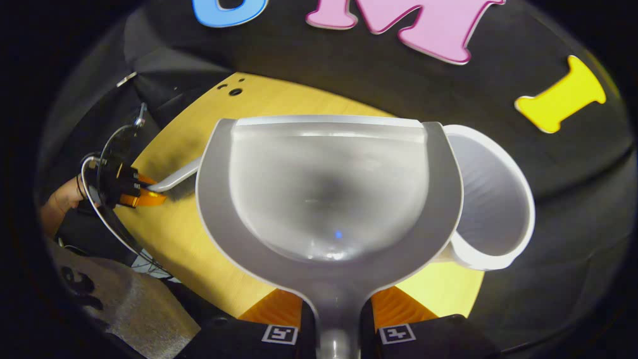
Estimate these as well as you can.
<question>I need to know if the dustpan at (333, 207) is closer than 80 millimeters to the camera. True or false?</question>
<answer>false</answer>
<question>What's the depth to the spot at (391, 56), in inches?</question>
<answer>15.1 inches</answer>
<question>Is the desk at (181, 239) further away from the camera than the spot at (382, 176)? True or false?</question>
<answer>true</answer>
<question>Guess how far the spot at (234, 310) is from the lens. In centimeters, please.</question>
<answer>31.0 centimeters</answer>
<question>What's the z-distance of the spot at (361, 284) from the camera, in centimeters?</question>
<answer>11.0 centimeters</answer>
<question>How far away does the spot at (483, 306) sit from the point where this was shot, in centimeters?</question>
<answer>28.9 centimeters</answer>
